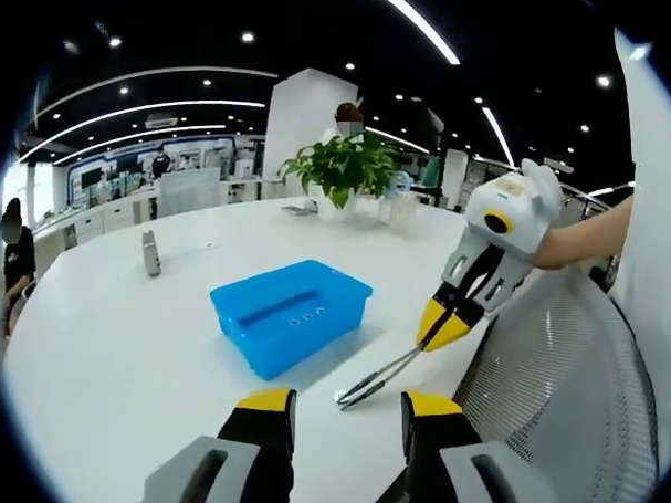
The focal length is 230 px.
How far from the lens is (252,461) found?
0.04 meters

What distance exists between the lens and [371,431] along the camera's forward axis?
0.15 m

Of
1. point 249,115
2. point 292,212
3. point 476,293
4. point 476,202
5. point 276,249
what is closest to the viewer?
point 476,202

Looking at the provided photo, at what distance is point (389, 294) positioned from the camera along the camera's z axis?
1.244 feet

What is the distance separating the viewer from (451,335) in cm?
17.9

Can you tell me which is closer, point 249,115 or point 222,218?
point 222,218

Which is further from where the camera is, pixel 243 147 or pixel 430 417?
pixel 243 147

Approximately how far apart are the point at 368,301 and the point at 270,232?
15.83 inches

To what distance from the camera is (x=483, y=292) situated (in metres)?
0.18

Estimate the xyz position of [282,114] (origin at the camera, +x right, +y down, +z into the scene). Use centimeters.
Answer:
(-78.5, -199.3, 289.1)

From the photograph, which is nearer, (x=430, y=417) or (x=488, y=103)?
(x=430, y=417)

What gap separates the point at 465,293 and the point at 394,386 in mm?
120

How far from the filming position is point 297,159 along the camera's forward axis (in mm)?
797

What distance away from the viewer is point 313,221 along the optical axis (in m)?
0.81

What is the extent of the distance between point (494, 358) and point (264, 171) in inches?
142.68

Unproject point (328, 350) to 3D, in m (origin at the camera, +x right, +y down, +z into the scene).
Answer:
(-0.009, 0.113, 0.249)

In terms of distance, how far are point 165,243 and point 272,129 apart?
315.5 cm

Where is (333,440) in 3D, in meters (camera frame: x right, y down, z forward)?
(-0.005, 0.153, 0.144)

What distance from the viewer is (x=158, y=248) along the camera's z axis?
1.662 feet

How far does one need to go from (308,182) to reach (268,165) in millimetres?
2818

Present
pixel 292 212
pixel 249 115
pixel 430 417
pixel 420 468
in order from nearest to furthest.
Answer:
pixel 420 468
pixel 430 417
pixel 292 212
pixel 249 115

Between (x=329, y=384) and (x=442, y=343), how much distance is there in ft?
0.38

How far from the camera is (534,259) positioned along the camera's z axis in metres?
0.16
